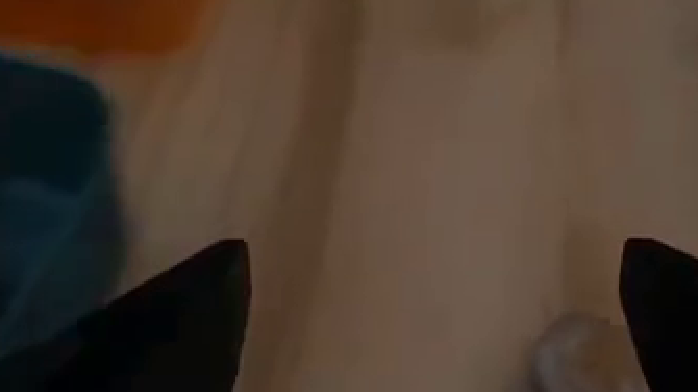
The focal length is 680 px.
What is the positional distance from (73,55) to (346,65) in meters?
0.153

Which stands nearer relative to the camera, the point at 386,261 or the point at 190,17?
the point at 386,261

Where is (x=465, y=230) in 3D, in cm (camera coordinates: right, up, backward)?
(5.6, -1.6, -32.2)

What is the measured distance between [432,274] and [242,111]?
0.134 m

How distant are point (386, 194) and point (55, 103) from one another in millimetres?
153

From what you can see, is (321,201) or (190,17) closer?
(321,201)

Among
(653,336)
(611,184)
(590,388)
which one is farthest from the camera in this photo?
(611,184)

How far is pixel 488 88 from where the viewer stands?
37.2 centimetres

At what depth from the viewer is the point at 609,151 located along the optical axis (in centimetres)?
34.9

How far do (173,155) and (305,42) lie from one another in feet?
0.339

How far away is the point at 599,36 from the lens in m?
0.396

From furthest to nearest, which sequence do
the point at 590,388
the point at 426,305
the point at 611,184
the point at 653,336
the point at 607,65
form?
the point at 607,65 → the point at 611,184 → the point at 426,305 → the point at 590,388 → the point at 653,336

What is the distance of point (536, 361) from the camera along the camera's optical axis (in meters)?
0.256

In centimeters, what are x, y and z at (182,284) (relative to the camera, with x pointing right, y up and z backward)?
(-2.1, -1.1, -8.7)

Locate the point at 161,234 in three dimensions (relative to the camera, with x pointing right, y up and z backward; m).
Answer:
(-0.086, -0.017, -0.318)

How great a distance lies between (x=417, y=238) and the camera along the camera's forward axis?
1.047ft

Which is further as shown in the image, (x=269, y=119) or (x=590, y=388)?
(x=269, y=119)

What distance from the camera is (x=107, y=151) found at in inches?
9.78

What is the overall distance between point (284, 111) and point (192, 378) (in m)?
0.286

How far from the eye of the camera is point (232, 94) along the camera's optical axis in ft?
1.202

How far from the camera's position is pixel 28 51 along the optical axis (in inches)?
14.99

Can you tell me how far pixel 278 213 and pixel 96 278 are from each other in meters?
0.087

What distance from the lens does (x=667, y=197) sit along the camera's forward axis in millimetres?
334
